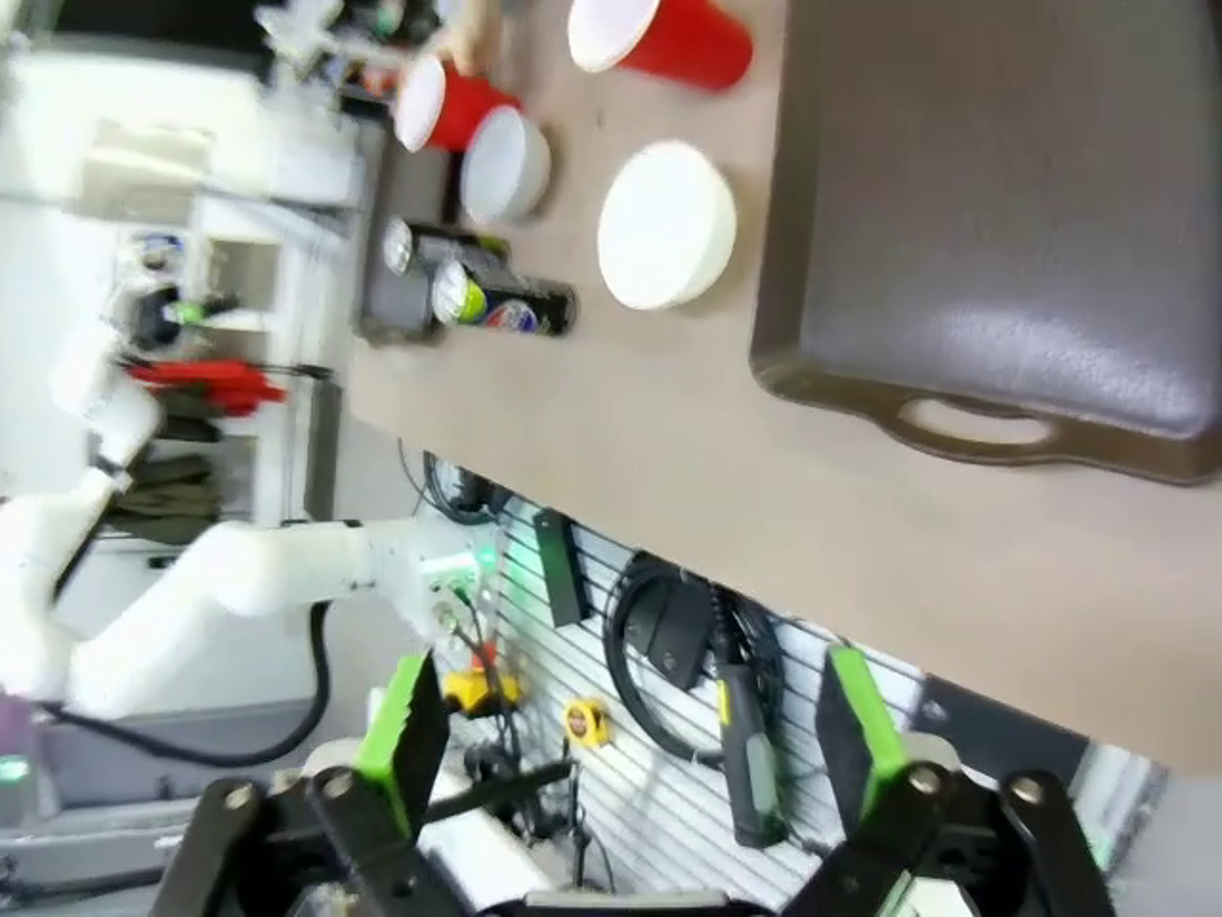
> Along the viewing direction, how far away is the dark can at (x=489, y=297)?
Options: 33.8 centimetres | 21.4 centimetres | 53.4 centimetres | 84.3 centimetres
53.4 centimetres
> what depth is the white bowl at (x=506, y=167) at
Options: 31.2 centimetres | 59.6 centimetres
59.6 centimetres
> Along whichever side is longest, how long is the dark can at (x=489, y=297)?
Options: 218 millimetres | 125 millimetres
125 millimetres
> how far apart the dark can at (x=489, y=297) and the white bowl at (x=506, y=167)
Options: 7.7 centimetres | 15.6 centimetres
15.6 centimetres
